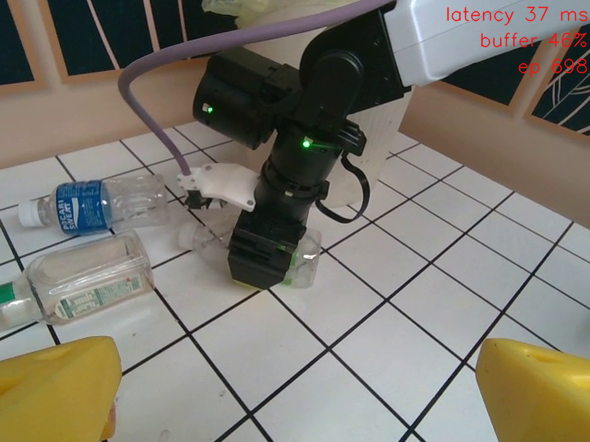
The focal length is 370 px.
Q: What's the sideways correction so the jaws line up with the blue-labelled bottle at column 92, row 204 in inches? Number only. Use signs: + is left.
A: 9.1
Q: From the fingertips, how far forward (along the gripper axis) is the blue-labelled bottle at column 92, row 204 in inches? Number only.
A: 12.1
